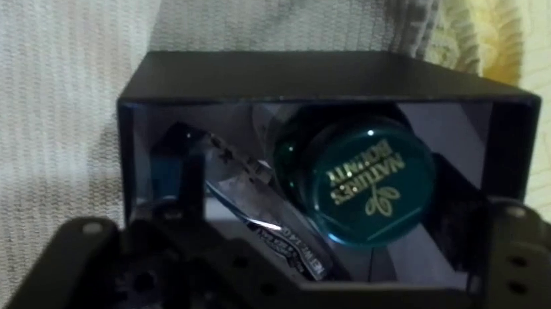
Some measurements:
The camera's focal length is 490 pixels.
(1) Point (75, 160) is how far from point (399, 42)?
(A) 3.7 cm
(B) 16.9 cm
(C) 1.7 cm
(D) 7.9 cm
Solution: B
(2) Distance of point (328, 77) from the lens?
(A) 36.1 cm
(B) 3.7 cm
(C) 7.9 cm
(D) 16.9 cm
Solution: D
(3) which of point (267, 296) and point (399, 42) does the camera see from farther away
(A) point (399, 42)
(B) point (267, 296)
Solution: A
